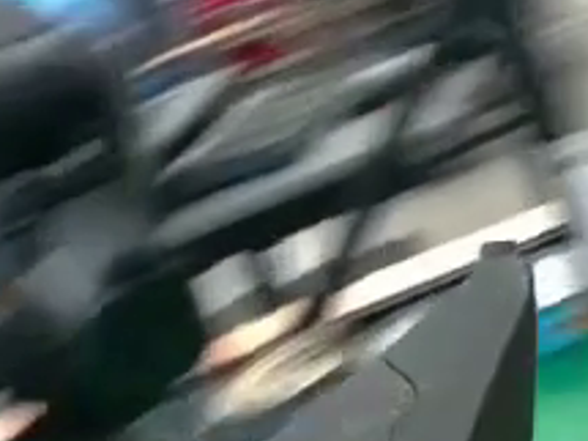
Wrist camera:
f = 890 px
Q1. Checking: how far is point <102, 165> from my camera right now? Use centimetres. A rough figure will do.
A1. 43 centimetres from the camera.

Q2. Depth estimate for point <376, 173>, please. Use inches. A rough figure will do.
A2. It's roughly 24 inches from the lens.

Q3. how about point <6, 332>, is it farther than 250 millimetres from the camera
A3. Yes

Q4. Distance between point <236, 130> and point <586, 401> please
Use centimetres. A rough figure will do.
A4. Close to 79 centimetres.

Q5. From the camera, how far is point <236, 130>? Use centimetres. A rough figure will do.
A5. 120 centimetres from the camera.

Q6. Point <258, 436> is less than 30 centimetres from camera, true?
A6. No

